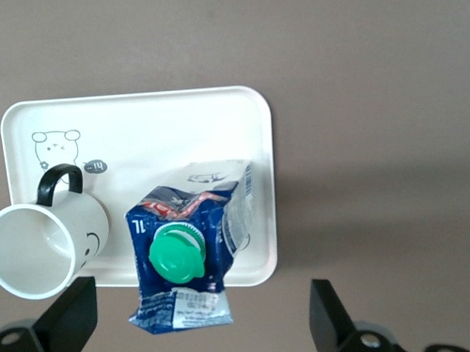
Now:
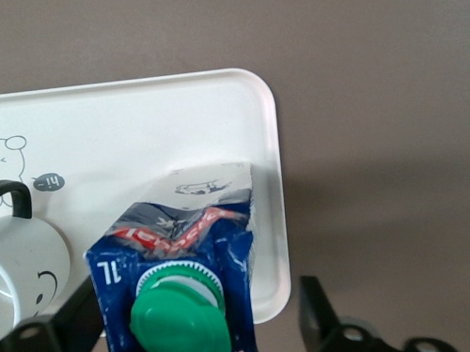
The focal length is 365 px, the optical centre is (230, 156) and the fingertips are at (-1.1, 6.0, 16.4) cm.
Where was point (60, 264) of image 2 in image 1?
[102, 228]
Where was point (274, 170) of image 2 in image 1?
[267, 167]
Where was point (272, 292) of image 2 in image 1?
[262, 263]
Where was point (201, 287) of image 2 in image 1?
[190, 238]
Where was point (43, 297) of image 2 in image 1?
[90, 251]
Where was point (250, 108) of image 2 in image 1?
[252, 117]
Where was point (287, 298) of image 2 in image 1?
[274, 268]
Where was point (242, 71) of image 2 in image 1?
[245, 88]
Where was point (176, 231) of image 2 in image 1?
[182, 206]
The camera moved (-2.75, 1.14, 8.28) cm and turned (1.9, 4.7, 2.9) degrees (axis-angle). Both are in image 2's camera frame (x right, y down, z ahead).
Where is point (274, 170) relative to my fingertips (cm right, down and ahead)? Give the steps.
In image 1: (267, 167)
Lens distortion: small
Without the rotation = (267, 167) rotated by (-1.9, -4.7, -2.9) degrees = (238, 178)
Parallax in x = 238 - 274 = -36 px
Pixels from centre = 238 - 230 = 8 px
Depth = (focal length * move right - pixels from centre * move ahead) / parallax = (365 * (-2.75) - 8 * 8.28) / (-36) = (-1003.75 - 66.24) / (-36) = -1069.99 / (-36) = 29.7 cm
Right of the camera = (x - centre x) * depth / focal length = (274 - 230) * 29.7 / 365 = 3.6 cm
Down from the camera = (y - centre y) * depth / focal length = (170 - 156) * 29.7 / 365 = 1.1 cm
Offset = (right, down, depth) - fingertips = (3.6, 1.1, 29.7) - (-1.1, 6.0, 16.4) = (4.7, -4.9, 13.3) cm
If I closed now, would that point be between the fingertips? no
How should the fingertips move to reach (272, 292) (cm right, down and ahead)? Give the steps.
In image 1: (262, 263)
Lens distortion: small
Without the rotation = (262, 263) rotated by (-1.9, -4.7, -2.9) degrees = (238, 275)
Parallax in x = 238 - 272 = -34 px
Pixels from centre = 238 - 230 = 8 px
Depth = (focal length * move right - pixels from centre * move ahead) / parallax = (365 * (-2.75) - 8 * 8.28) / (-34) = (-1003.75 - 66.24) / (-34) = -1069.99 / (-34) = 31.5 cm
Right of the camera = (x - centre x) * depth / focal length = (272 - 230) * 31.5 / 365 = 3.6 cm
Down from the camera = (y - centre y) * depth / focal length = (292 - 156) * 31.5 / 365 = 11.7 cm
Offset = (right, down, depth) - fingertips = (3.6, 11.7, 31.5) - (-1.1, 6.0, 16.4) = (4.7, 5.7, 15.1) cm
If I closed now, would that point be between the fingertips? no
